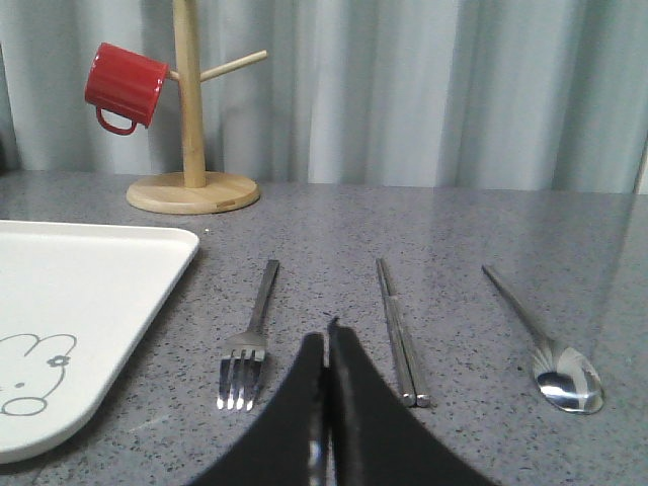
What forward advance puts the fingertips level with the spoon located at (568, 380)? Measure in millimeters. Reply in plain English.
Projected onto the approach axis, the distance from the fingertips to the spoon located at (568, 380) comes to 138 mm.
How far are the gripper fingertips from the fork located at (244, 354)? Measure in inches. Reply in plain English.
The gap between the jaw tips and the fork located at (244, 354) is about 7.1 in.
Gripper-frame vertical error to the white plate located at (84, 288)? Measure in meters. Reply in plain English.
For the arm to point straight at the white plate located at (84, 288), its up/down shift in gripper coordinates is 0.096 m down.
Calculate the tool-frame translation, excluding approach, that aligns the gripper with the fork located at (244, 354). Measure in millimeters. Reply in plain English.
To center the fork located at (244, 354) on the tool axis, the gripper moves 48 mm to the left and 96 mm down.
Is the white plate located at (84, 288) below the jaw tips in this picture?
No.
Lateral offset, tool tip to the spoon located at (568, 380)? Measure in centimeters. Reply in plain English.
The side offset from the fingertips to the spoon located at (568, 380) works out to 13.5 cm to the right.
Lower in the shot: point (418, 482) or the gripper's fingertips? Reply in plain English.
In the shot, point (418, 482) appears lower than the gripper's fingertips.
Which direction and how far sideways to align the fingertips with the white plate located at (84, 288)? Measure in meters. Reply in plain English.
The off-center distance of the white plate located at (84, 288) from the gripper centerline is 0.176 m to the left.
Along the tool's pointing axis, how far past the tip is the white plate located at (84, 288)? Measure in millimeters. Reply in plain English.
For the fingertips to be even with the white plate located at (84, 288), the arm must advance 228 mm.
